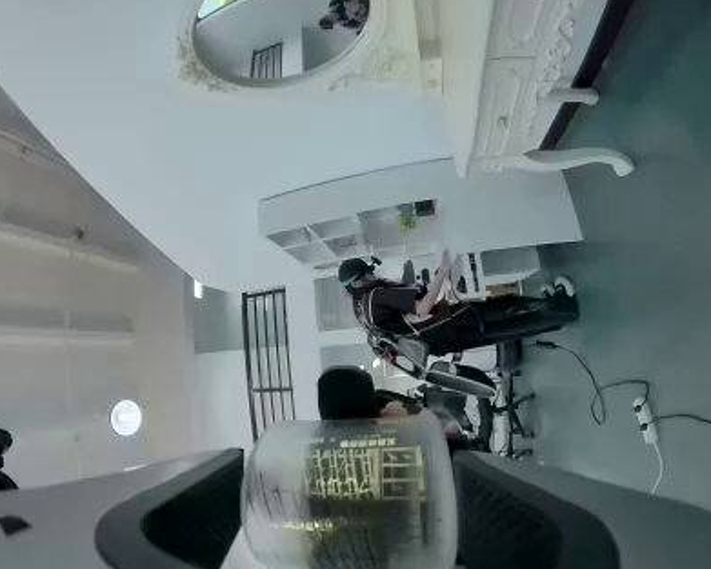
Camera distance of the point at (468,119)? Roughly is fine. approximately 0.73 m
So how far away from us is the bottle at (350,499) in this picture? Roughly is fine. approximately 0.08 m
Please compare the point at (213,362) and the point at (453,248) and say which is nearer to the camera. the point at (453,248)
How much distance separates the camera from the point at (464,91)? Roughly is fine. approximately 0.69 m
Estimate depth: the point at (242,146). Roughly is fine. approximately 1.24 m
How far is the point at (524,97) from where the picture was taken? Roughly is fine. approximately 0.60 m
